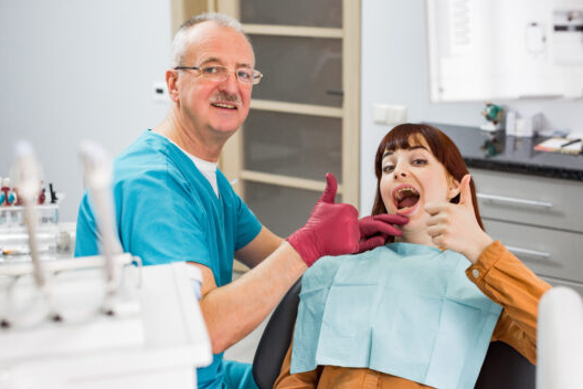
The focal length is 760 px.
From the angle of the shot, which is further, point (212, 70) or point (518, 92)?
point (212, 70)

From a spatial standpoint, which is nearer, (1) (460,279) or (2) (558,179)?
(1) (460,279)

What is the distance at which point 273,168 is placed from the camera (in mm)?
4079

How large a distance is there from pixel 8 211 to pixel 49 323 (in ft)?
4.38

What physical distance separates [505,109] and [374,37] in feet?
2.29

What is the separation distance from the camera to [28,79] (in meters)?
4.61

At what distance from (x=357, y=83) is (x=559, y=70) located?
259 cm

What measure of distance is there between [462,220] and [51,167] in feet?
12.1

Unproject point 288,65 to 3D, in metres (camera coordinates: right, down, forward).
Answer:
(-0.01, -0.66, 3.89)

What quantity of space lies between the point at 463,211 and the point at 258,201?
277cm

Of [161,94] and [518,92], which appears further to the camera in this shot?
[161,94]

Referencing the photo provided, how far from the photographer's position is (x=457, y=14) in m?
1.06

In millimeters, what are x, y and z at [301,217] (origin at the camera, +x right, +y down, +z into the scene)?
(56, 120, 4047)

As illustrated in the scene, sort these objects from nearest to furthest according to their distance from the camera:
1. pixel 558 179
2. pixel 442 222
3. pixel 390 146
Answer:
pixel 442 222 → pixel 390 146 → pixel 558 179

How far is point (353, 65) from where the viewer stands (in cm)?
364

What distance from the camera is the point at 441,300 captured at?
1605 millimetres

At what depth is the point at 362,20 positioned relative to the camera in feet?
11.7

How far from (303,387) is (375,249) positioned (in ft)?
1.18

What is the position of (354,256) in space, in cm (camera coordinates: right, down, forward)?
(15, 15, 178)

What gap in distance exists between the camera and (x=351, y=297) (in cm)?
169

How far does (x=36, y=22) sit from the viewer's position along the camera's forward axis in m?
4.50

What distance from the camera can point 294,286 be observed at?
1.78m

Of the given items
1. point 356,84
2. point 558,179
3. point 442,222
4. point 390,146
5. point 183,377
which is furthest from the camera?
point 356,84
